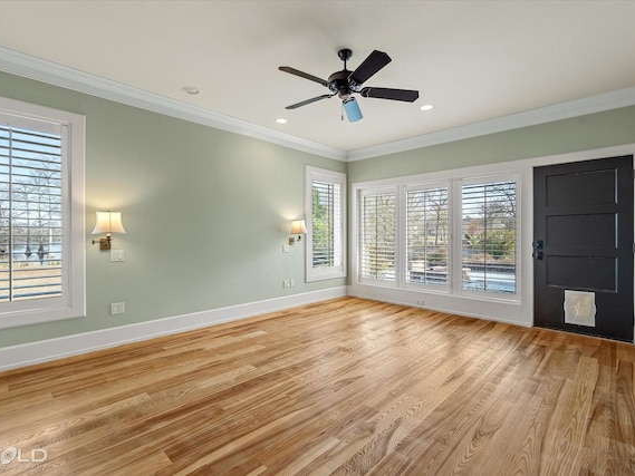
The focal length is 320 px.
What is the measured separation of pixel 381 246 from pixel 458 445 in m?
4.31

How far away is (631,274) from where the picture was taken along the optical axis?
356 cm

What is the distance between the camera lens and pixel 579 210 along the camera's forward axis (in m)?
3.90

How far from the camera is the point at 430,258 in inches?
211

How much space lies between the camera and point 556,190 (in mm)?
4099

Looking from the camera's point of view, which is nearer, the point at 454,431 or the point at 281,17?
the point at 454,431

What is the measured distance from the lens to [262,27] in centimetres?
261

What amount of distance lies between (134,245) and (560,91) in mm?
5264

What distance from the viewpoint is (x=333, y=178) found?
6.27m

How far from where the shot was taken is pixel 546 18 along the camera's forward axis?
2404 millimetres

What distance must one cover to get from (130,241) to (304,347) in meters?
2.36

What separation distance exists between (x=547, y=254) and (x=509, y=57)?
2.59 metres

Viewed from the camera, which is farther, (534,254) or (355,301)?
(355,301)

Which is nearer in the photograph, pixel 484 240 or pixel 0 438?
pixel 0 438

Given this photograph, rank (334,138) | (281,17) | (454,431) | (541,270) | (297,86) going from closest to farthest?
1. (454,431)
2. (281,17)
3. (297,86)
4. (541,270)
5. (334,138)

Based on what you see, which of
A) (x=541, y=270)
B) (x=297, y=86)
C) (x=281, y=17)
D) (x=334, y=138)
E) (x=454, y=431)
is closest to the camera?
(x=454, y=431)

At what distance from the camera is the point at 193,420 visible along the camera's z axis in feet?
7.26

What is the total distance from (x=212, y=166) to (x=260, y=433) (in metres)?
3.51

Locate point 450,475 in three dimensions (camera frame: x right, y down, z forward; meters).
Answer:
(0.70, 1.25, 1.67)

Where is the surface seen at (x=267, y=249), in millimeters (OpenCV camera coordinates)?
(-795, 177, 5179)

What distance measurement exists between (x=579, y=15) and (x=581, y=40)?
403 millimetres

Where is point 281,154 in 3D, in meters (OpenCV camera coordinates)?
(-0.59, -1.40, 5.40)

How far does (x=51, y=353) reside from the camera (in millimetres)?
3299
